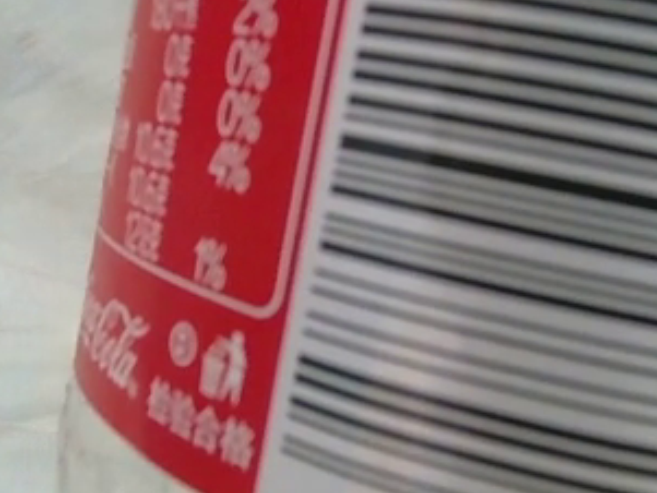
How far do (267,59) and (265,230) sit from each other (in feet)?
0.039

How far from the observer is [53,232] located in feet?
0.569

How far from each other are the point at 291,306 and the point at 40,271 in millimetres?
125

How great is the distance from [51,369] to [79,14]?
2.79 inches

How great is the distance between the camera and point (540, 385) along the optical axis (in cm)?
5.4

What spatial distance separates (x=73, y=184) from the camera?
0.174 m

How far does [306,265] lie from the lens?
0.059 meters

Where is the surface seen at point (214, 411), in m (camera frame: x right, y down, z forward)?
(-0.008, 0.012, 0.064)

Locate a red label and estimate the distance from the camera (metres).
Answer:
(575, 175), 0.053 metres

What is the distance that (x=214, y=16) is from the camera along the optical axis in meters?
0.064

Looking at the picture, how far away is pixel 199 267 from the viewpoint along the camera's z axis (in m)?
0.064

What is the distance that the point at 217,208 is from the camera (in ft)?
0.208

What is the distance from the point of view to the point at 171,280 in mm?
66

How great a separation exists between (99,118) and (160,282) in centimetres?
11.6

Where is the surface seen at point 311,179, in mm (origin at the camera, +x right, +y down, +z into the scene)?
(-1, -5, 59)
